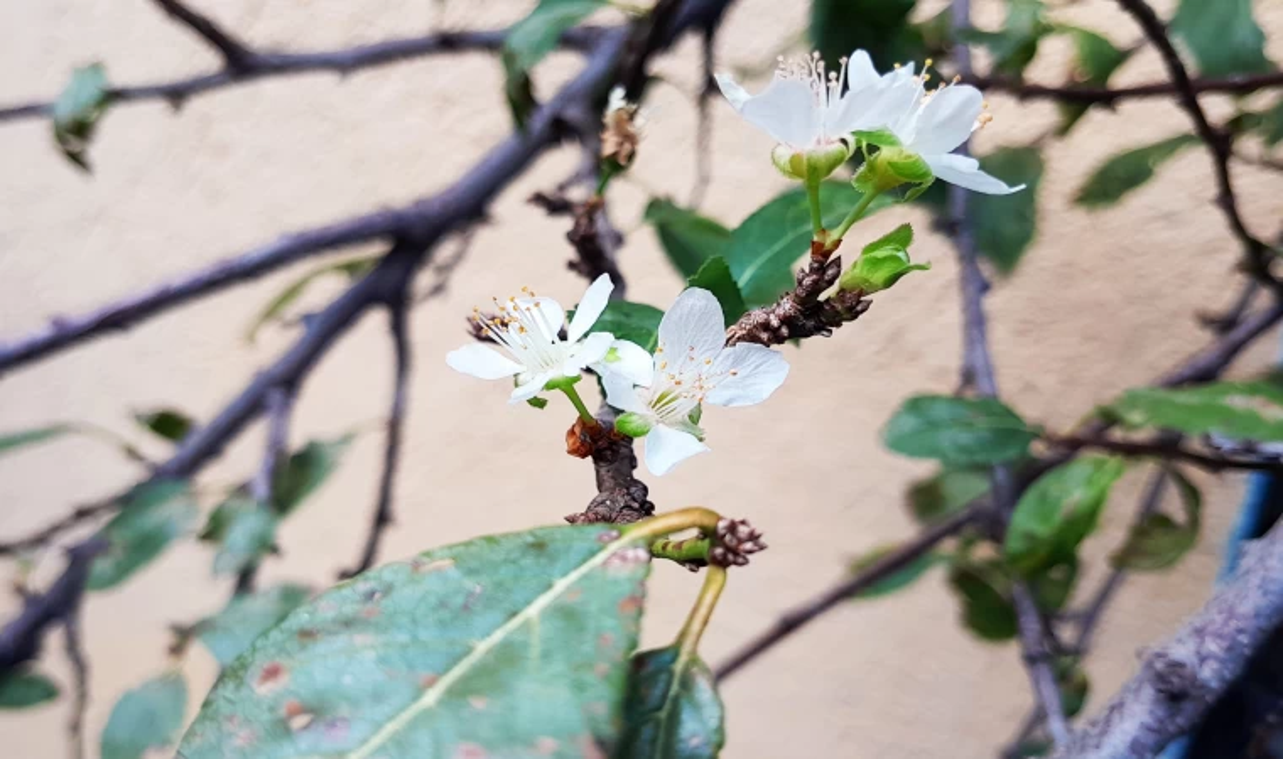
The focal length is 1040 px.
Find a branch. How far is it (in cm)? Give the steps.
Position in the image: (390, 436)
Opposite edges: (363, 570), (404, 294)
Apparent span = √((404 - 363)² + (570 - 294)²) = 279 px
Actual span ≈ 6.0 cm
Distance = focal length × actual span / apparent span = 1040 × 6.0 / 279 = 22.4 cm
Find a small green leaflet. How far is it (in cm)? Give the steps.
Position in the image: (785, 238)
Opposite edges: (735, 280), (849, 186)
Apparent span = √((849 - 735)² + (280 - 186)²) = 148 px
Actual span ≈ 1.8 cm
Distance = focal length × actual span / apparent span = 1040 × 1.8 / 148 = 12.6 cm
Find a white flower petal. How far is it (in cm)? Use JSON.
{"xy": [968, 174], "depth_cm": 9.3}
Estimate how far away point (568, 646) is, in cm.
8.1
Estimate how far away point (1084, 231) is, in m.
0.26
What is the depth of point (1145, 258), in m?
0.25
